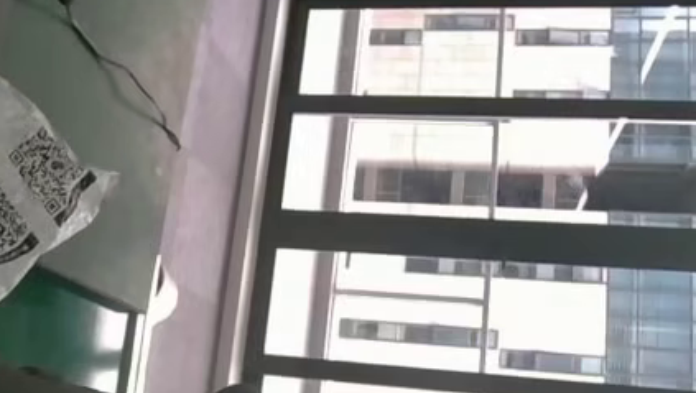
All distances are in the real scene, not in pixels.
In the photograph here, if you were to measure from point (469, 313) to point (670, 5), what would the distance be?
158.1cm

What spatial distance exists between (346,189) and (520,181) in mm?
752

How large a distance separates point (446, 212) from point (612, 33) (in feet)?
3.49

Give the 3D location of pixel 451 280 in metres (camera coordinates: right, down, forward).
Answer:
(0.436, 0.355, 2.957)

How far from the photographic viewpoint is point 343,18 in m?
3.42

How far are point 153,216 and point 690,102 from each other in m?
2.77

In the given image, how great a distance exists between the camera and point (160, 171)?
30.07 inches

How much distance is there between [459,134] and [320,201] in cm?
68.1

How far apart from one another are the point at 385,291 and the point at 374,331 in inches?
6.88

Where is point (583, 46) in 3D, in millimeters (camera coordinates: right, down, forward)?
(1024, -644, 3150)

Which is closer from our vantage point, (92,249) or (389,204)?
(92,249)

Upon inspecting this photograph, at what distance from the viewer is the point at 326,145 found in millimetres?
3253

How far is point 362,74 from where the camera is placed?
331.2cm

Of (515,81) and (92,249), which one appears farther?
(515,81)

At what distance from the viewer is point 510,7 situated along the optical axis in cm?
328.0

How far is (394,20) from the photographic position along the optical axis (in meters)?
3.36

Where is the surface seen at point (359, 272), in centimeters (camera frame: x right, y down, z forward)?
(5.1, 32.9, 303.7)

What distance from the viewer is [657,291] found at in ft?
9.03

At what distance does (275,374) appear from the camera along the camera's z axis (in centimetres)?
296.5

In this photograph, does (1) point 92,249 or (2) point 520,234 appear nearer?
(1) point 92,249

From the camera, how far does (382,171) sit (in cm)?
315.6
